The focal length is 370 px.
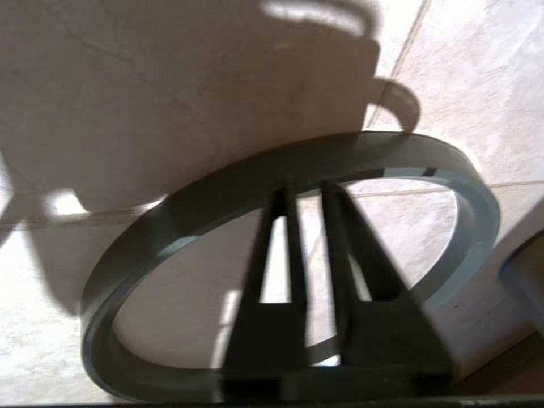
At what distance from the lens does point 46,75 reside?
0.314 feet

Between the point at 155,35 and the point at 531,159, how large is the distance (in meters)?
0.212

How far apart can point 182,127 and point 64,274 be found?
8.4cm

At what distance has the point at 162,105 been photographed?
0.112m

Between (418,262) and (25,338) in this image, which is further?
(418,262)

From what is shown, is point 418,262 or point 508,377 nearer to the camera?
point 418,262

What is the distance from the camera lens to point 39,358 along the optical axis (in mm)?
191

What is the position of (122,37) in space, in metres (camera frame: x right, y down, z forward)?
(-0.038, -0.043, 0.095)

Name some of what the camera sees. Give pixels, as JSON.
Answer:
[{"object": "ring", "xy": [213, 196]}]

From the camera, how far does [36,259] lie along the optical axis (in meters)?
0.141

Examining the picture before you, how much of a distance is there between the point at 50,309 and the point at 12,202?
67mm

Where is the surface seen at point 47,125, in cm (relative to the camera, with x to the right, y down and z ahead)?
(-6.3, -2.2, 10.5)

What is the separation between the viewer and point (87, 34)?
92 mm

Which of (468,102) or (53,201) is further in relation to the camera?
(468,102)

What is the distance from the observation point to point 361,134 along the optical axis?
0.145m

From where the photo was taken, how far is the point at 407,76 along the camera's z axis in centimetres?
13.4

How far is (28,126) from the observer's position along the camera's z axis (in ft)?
0.340
